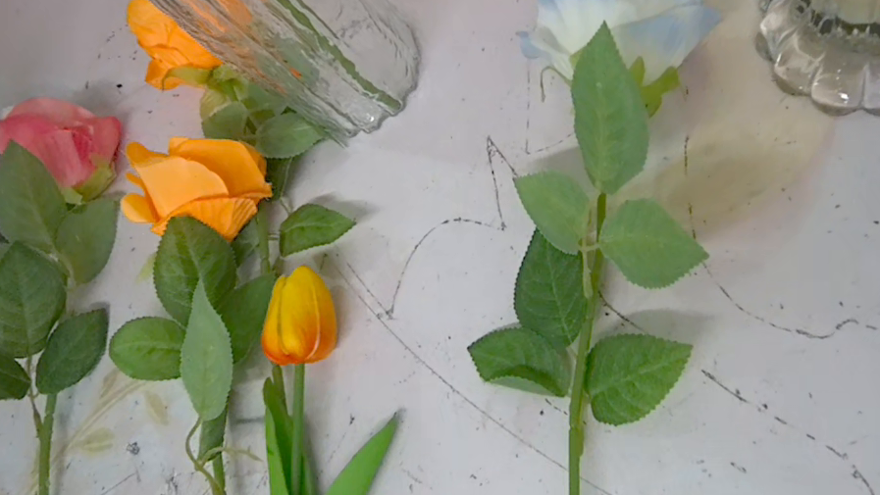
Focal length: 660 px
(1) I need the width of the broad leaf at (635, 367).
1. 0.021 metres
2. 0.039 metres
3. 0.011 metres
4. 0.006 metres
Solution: 2
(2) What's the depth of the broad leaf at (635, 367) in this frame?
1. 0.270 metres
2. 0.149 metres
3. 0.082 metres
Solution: 1
